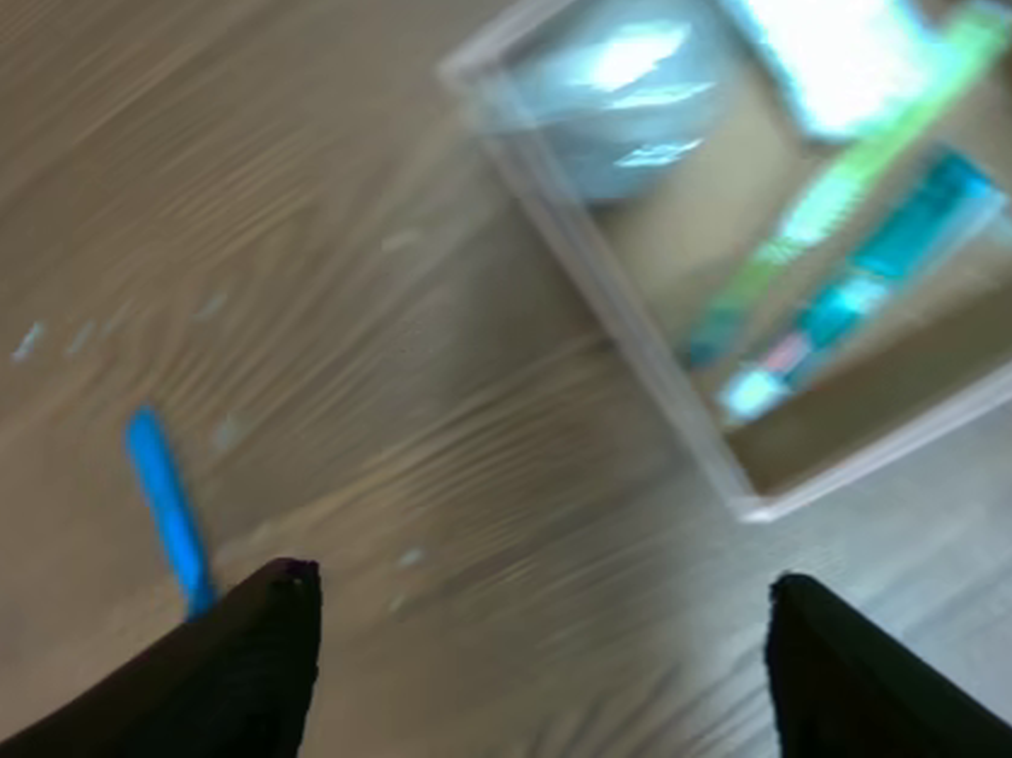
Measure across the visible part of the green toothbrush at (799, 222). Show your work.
Actual size: about 18.4 cm
Opposite edges: (688, 341), (1003, 5)
Size in the image = sqrt((1003 - 688)^2 + (341 - 5)^2) = 461 px
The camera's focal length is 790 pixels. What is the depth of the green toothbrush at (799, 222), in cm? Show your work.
Depth = focal length * actual size / size in the image = 790 * 18.4 / 461 = 31.5 cm
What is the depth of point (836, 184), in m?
0.325
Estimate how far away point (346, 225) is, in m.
0.378
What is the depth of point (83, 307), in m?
0.399
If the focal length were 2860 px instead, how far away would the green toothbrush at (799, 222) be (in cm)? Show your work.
Depth = focal length * actual size / size in the image = 2860 * 18.4 / 461 = 114.2 cm
